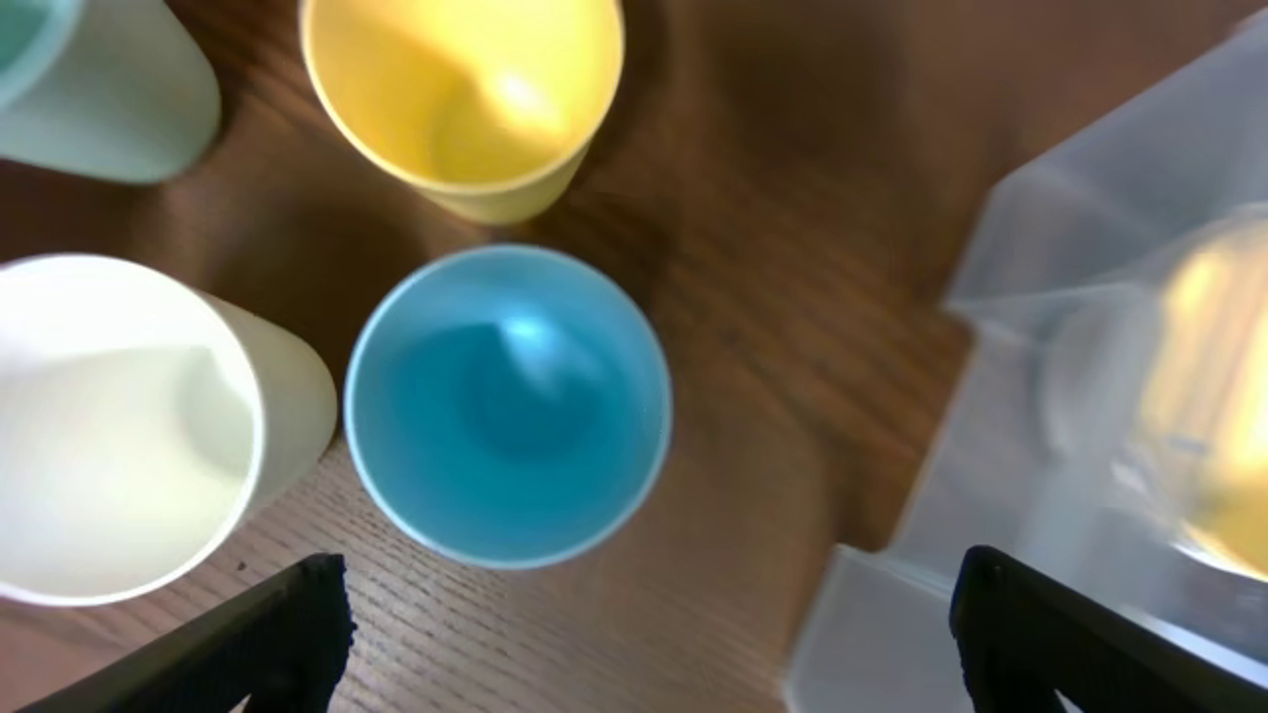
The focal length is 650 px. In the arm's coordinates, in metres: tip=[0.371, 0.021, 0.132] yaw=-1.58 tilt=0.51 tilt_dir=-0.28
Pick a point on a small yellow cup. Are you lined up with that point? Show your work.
Small yellow cup: pixel (464, 86)
Where the gripper would land: (592, 495)
Error right in the picture ≈ -0.042 m
Error up in the picture ≈ 0.136 m
Picture right, in the arm's axes = (cos(yaw), sin(yaw)) = (cos(-1.58), sin(-1.58)) = (-0.009, -1.000)
Picture up, in the arm's axes = (-sin(yaw), cos(yaw)) = (1.000, -0.009)
Move = error right × picture right + error up × picture up = -0.042 × (-0.009, -1.000) + 0.136 × (1.000, -0.009) = (0.136, 0.041) m
Target = tip + move = (0.371, 0.021) + (0.136, 0.041) = (0.507, 0.062) m
Distance to move = √(0.136² + 0.041²) = 0.142 m
Lined up (within 0.02 m)? 0.142 ≥ 0.02, so no
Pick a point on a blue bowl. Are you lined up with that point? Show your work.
Blue bowl: pixel (508, 405)
Where the gripper would land: (592, 495)
Error right in the picture ≈ -0.025 m
Error up in the picture ≈ 0.022 m
Picture right, in the arm's axes = (cos(yaw), sin(yaw)) = (cos(-1.58), sin(-1.58)) = (-0.009, -1.000)
Picture up, in the arm's axes = (-sin(yaw), cos(yaw)) = (1.000, -0.009)
Move = error right × picture right + error up × picture up = -0.025 × (-0.009, -1.000) + 0.022 × (1.000, -0.009) = (0.022, 0.025) m
Target = tip + move = (0.371, 0.021) + (0.022, 0.025) = (0.393, 0.046) m
Distance to move = √(0.022² + 0.025²) = 0.033 m
Lined up (within 0.02 m)? 0.033 ≥ 0.02, so no
